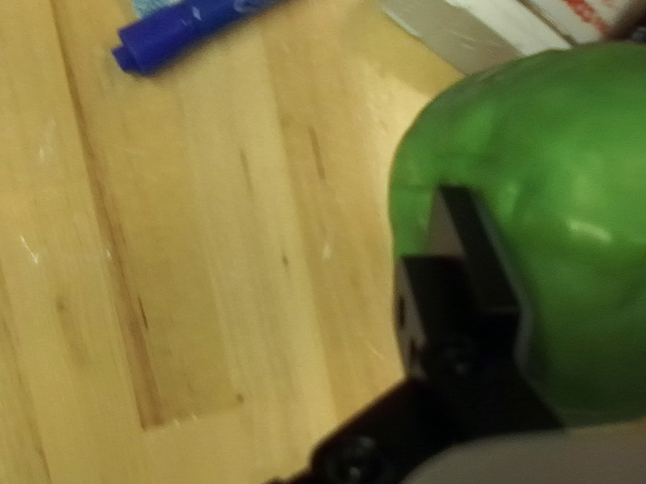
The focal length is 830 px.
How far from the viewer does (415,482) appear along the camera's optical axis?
0.257 ft

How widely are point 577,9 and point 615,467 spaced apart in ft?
0.740

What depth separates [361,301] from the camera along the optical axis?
30.8cm

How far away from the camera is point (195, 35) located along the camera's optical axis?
0.917 ft

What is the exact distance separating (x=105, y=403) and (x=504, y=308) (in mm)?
206

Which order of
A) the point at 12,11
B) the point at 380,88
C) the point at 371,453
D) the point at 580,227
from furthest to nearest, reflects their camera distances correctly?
the point at 380,88 > the point at 12,11 > the point at 580,227 > the point at 371,453

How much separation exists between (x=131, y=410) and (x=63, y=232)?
0.068 m

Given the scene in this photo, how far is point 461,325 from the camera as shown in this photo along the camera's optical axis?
0.398 ft

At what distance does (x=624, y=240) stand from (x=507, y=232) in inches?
0.71

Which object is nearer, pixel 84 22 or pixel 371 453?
pixel 371 453

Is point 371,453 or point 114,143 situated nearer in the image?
point 371,453

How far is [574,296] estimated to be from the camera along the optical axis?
0.138 m

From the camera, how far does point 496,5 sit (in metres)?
0.267

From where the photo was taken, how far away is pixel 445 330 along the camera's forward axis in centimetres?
11.9

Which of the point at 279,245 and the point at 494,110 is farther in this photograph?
the point at 279,245

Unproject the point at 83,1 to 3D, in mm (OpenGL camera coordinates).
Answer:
(-83, 83, -284)

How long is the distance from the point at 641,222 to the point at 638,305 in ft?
0.044

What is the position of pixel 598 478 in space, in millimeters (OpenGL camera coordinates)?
(24, -21, -75)

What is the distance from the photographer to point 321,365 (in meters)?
0.305

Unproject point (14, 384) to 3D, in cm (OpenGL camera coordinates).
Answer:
(-10.8, -5.0, -28.3)

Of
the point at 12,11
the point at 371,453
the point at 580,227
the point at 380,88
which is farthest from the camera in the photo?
the point at 380,88

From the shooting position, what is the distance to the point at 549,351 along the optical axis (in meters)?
0.140

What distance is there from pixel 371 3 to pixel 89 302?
14.7 cm
